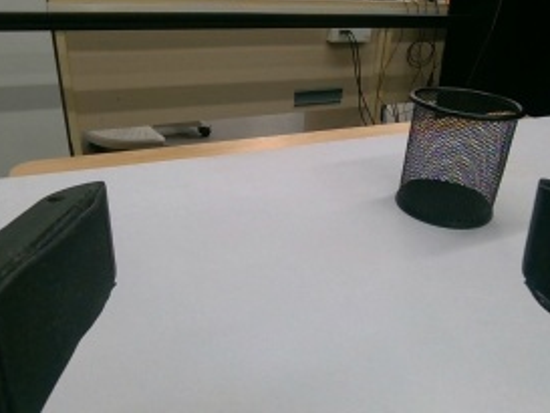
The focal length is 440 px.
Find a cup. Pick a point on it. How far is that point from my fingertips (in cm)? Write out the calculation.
Where the fingertips would meet: pixel (308, 200), depth ≈ 11.4 cm
Cup: pixel (464, 117), depth ≈ 32.0 cm
Ahead = object depth − fingertip depth = 32.0 − 11.4 = 20.6 cm
Right of the fingertips ≈ 13.2 cm
Down from the fingertips ≈ -4.7 cm
Distance = √(ahead² + right² + down²) = √(20.6² + 13.2² + (-4.7)²) = 24.9 cm
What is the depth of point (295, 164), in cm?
47.1
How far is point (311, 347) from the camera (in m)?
0.236
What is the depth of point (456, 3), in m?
1.460
